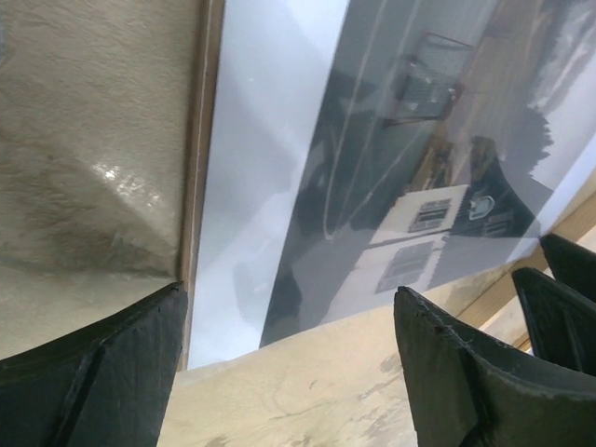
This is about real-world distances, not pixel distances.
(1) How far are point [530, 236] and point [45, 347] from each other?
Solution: Close to 0.335 metres.
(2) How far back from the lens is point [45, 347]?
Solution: Roughly 0.088 metres from the viewpoint.
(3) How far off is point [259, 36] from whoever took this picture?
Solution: Approximately 0.112 metres.
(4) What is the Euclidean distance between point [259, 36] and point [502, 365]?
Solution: Around 0.101 metres.
